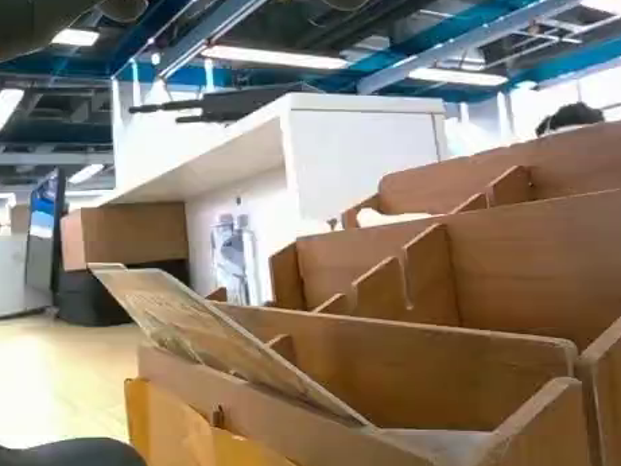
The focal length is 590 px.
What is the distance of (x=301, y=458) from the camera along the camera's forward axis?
0.441ft

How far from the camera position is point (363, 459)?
0.378 feet

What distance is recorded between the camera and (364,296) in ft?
0.658

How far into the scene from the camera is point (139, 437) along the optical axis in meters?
0.241

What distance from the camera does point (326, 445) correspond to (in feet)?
0.411

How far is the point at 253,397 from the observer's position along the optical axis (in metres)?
0.153

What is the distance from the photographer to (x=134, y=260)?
3.485 feet

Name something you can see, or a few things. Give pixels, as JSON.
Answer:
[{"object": "card", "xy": [214, 340]}]

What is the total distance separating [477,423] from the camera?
13.2 centimetres
